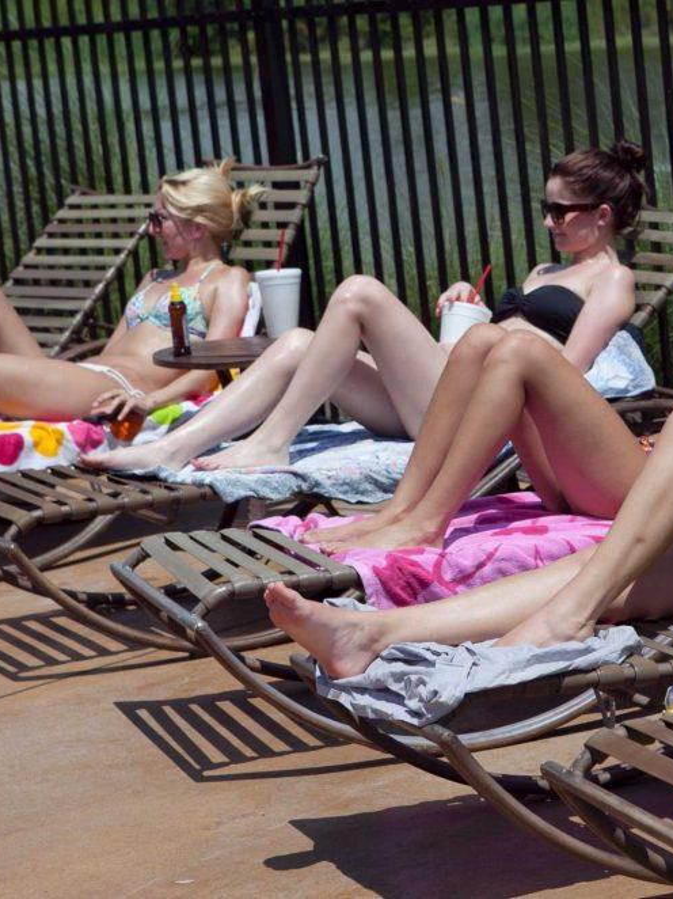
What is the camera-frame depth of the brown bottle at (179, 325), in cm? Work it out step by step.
Edges: (174, 284), (182, 357)
Real size across the line of sight ≈ 23.4 cm
Size in the image = sqrt((182 - 174)^2 + (357 - 284)^2) = 73 px
Focal length ≈ 1800 px
Depth = focal length * real size / size in the image = 1800 * 23.4 / 73 = 577.0 cm
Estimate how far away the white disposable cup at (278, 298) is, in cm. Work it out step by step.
Edges: (278, 268), (278, 337)
Real size across the line of sight ≈ 22.9 cm
Size in the image = 337 - 268 = 69 px
Depth = focal length * real size / size in the image = 1800 * 22.9 / 69 = 597.4 cm
